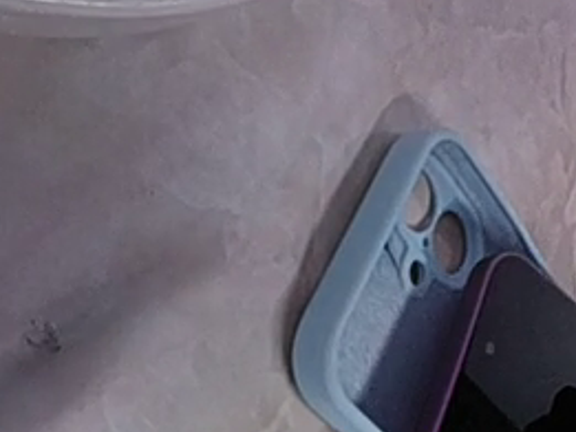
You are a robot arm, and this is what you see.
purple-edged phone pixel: (544, 428)
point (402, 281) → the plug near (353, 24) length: Not visible
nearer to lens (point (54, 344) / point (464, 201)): Point (54, 344)
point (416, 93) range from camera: 194 millimeters
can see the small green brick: No
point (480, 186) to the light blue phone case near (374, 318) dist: 50 millimeters
